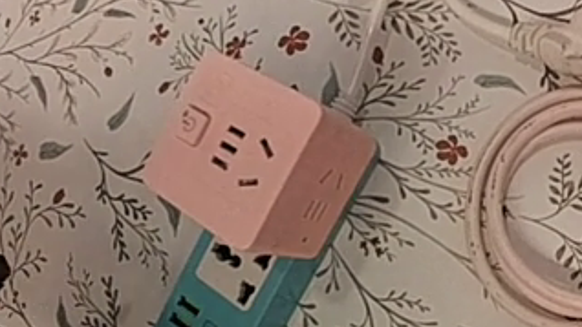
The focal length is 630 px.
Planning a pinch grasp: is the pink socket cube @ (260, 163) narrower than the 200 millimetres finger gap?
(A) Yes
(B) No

A

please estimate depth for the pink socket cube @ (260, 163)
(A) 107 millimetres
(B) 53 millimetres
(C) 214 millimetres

C

